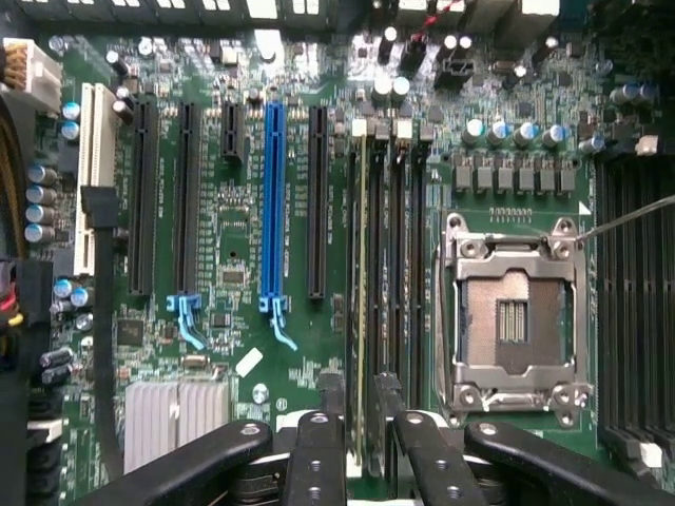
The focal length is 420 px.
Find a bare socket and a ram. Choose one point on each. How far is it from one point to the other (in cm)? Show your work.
Bare socket: at (514, 317), depth ≈ 20.1 cm
Ram: at (361, 296), depth ≈ 19.6 cm
Offset in the image plane ≈ 7.5 cm
Depth offset = 20.1 - 19.6 = 0.5 cm
Distance = √(offset in the image plane² + depth offset²) = √(7.5² + 0.5²) = 7.5 cm
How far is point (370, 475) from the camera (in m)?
0.193
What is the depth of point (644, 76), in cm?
21.3
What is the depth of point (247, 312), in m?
0.197
